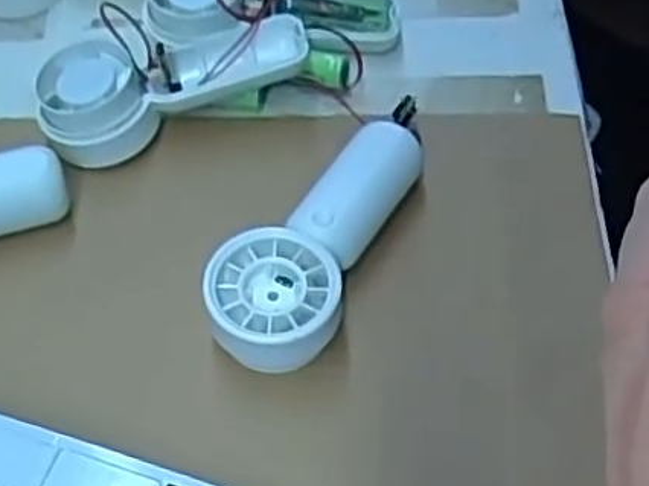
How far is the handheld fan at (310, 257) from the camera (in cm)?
34.7
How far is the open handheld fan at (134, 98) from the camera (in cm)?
38.3
